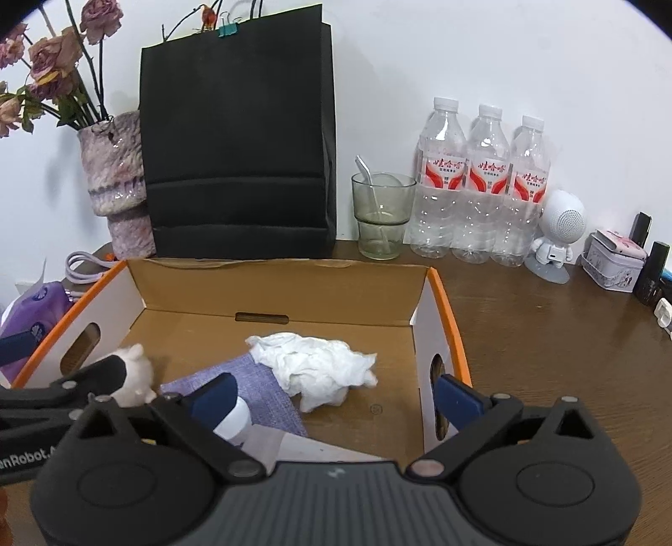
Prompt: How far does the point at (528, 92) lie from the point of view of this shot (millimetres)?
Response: 311 millimeters

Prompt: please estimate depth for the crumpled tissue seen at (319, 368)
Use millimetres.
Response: 235 millimeters

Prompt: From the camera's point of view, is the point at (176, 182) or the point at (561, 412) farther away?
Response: the point at (176, 182)

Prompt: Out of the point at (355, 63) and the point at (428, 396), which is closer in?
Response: the point at (428, 396)

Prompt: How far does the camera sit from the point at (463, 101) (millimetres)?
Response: 345 millimeters

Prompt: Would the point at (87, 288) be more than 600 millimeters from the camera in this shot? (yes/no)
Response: no

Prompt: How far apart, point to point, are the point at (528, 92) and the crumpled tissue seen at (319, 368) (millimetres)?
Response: 460 millimeters

